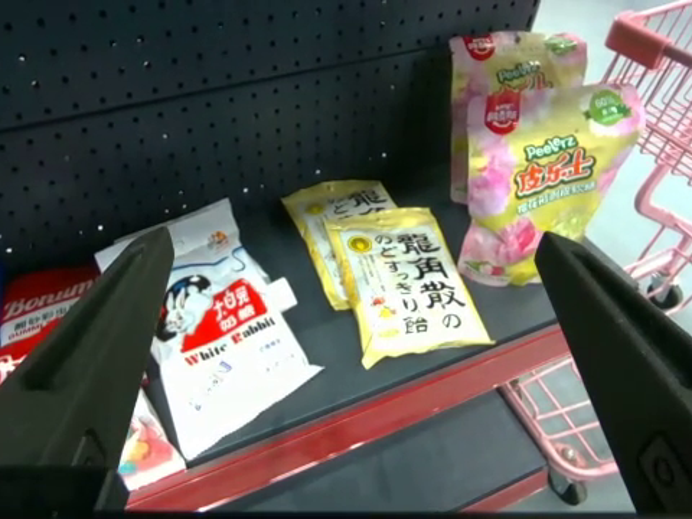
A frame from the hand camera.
Question: Please report the distance between the lens and the spot at pixel x=619, y=304.
Answer: 0.102 metres

Question: How far is the spot at pixel x=58, y=441 from me, looking through this camera?
Answer: 0.067 metres

Question: Estimate the true distance between the spot at pixel x=590, y=178 and the spot at pixel x=58, y=441.
Answer: 0.502 metres

Question: Tell me if the spot at pixel x=12, y=496 is farther away than the spot at pixel x=278, y=196.
Answer: no

Question: Let me know the depth of the spot at pixel x=342, y=414.
Answer: 0.423 metres

